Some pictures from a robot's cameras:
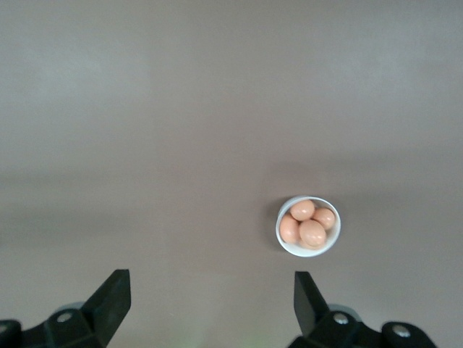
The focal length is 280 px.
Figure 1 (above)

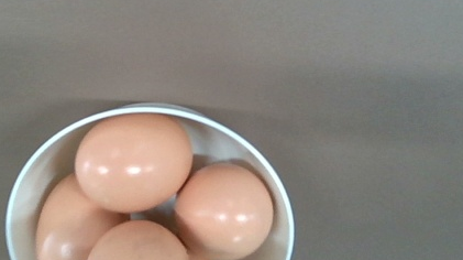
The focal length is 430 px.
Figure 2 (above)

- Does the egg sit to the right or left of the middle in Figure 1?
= right
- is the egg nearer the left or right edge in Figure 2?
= left
